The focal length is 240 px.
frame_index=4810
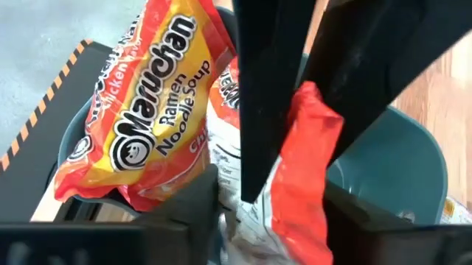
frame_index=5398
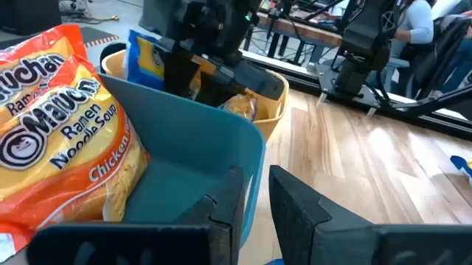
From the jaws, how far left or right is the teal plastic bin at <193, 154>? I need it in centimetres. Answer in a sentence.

In the left-right direction, the teal plastic bin at <193, 154> is displaced from the claw by 5.5 cm to the left.

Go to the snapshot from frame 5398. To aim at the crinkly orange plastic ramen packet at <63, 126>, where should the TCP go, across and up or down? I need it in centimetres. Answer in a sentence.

In the plane perpendicular to the gripper's axis, the tool must move to align with the crinkly orange plastic ramen packet at <63, 126> by 11.7 cm to the left and 1.1 cm up.

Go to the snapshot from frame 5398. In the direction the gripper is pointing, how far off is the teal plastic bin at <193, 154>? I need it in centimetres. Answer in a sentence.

The teal plastic bin at <193, 154> lies ahead of the gripper tips, along the gripper axis, by 12.2 cm.

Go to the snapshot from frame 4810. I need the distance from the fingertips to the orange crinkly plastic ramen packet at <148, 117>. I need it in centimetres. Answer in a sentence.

The gap between the jaw tips and the orange crinkly plastic ramen packet at <148, 117> is about 6.4 cm.

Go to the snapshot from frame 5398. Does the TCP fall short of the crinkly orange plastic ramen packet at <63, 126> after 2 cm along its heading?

Yes.

